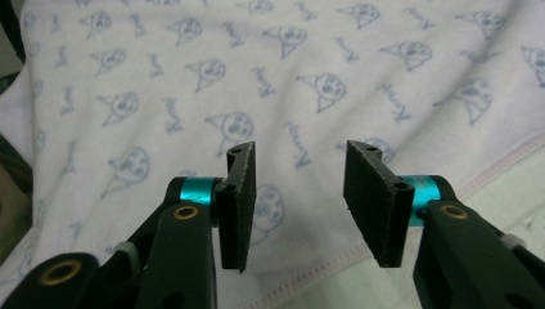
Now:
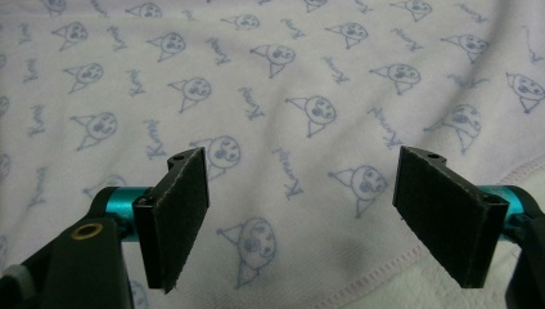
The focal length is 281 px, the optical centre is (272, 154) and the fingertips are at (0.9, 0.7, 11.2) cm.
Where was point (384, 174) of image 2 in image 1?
[392, 146]
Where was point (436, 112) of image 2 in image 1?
[446, 87]
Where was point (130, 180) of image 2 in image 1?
[150, 152]
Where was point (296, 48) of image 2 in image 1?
[307, 29]
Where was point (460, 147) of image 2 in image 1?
[469, 119]
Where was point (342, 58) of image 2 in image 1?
[353, 38]
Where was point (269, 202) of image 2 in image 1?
[278, 172]
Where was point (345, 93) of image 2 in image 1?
[355, 71]
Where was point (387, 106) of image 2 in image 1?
[397, 82]
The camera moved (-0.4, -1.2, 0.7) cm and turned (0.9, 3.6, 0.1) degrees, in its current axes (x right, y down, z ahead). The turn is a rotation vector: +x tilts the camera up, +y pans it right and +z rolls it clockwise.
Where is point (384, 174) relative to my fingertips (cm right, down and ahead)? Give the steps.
Same point in image 1: (392, 146)
Lens distortion: small
Without the rotation = (392, 146) rotated by (-0.9, -3.6, -0.1) degrees = (372, 150)
Disparity in y = 150 - 174 = -24 px
Pixels from centre = 150 - 154 = -4 px
Depth = (focal length · move down - pixels from centre · move ahead) / disparity = (281 · (-1.2) - (-4) · 0.7) / (-24) = (-337.2 - (-2.8)) / (-24) = -334.4 / (-24) = 13.9 cm
Right of the camera = (x - centre x) · depth / focal length = (384 - 272) · 13.9 / 281 = 5.5 cm
Down from the camera = (y - centre y) · depth / focal length = (174 - 154) · 13.9 / 281 = 1.0 cm
From the fingertips = (right, down, depth) - fingertips = (5.5, 1.0, 13.9) - (0.9, 0.7, 11.2) = (4.6, 0.3, 2.7) cm
If I closed now, would that point be between the fingertips? no
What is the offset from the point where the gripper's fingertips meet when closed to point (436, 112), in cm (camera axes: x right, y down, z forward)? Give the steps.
Same point in image 1: (446, 87)
Lens distortion: small, but the shift is too small to rely on once the turn is undone
Depth ≈ 16.0 cm
Right of the camera ≈ 9.5 cm
Down from the camera ≈ -2.4 cm
From the fingertips = (right, down, depth) - fingertips = (9.5, -2.4, 16.0) - (0.9, 0.7, 11.2) = (8.6, -3.1, 4.8) cm
If I closed now, would that point be between the fingertips? no
